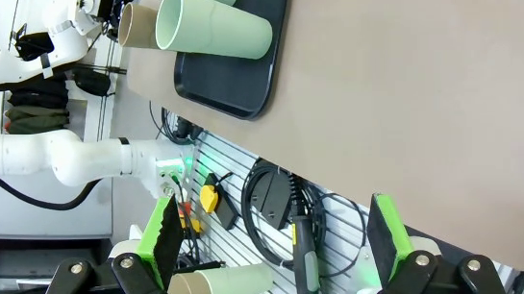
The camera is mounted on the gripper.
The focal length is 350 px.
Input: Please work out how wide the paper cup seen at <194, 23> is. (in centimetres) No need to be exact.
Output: ~7 centimetres
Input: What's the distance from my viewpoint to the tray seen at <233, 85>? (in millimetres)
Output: ~599 millimetres
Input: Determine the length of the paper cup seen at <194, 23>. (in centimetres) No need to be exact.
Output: ~17 centimetres
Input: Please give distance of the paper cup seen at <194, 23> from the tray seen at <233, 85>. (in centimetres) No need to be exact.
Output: ~18 centimetres
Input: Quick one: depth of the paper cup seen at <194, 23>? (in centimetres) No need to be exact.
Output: ~43 centimetres
